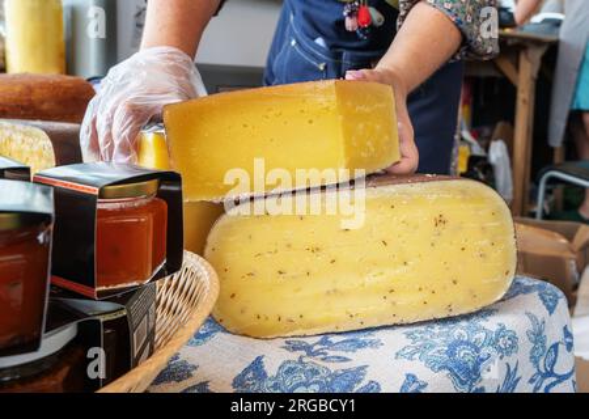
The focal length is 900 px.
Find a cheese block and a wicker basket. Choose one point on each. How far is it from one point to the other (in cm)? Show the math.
Cheese block: at (363, 258), depth: about 85.1 cm
Wicker basket: at (174, 320), depth: about 72.9 cm
Difference across the image: about 16.7 cm
Depth difference = 85.1 - 72.9 = 12.2 cm
Straight-line distance = sqrt(difference across the image^2 + depth difference^2) = sqrt(16.7^2 + 12.2^2) = 20.7 cm
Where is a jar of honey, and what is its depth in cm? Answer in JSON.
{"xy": [130, 235], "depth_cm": 65.8}
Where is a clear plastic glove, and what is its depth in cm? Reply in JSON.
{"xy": [136, 101], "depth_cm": 97.2}
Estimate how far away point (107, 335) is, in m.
0.64
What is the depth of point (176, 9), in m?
1.21
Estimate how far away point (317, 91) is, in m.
0.82
